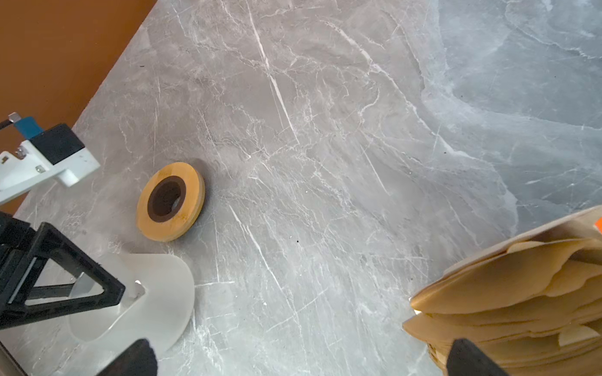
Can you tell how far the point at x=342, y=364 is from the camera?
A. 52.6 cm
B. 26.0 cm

B

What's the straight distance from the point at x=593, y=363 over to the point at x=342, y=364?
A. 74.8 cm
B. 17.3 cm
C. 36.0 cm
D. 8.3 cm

B

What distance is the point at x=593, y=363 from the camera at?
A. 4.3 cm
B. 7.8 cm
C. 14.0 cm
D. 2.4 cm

C

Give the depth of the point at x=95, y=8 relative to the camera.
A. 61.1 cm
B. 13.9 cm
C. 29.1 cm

A

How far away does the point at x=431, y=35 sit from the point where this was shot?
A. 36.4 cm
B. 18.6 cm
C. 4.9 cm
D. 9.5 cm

A

